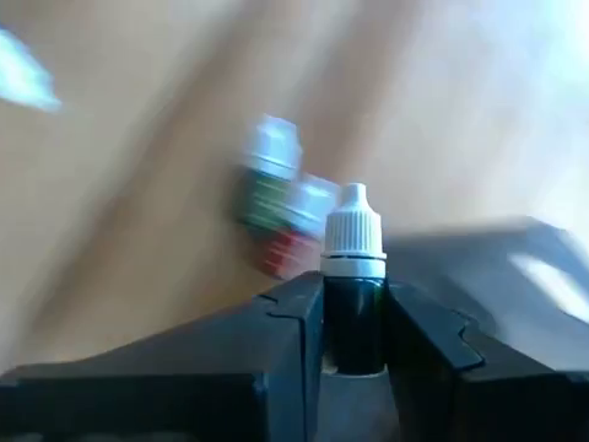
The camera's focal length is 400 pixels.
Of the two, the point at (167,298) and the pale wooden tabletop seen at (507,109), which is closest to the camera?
Pretty sure it's the point at (167,298).
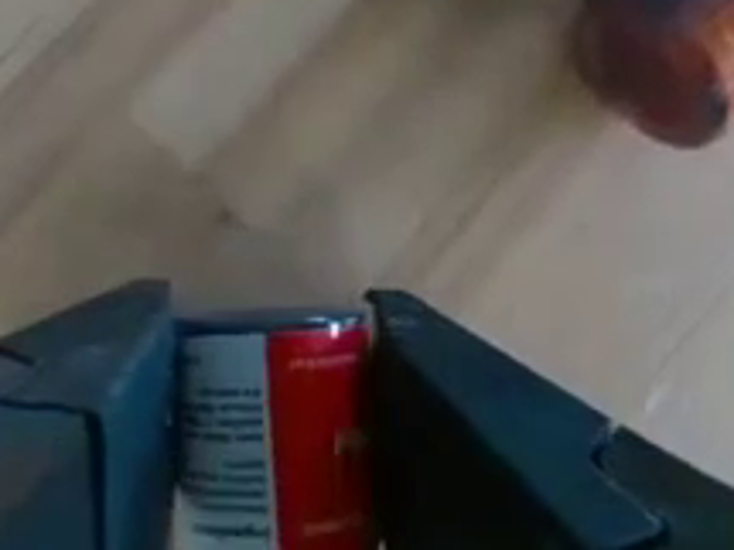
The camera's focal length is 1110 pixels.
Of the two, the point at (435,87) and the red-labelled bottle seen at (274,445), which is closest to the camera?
Pretty sure it's the red-labelled bottle seen at (274,445).
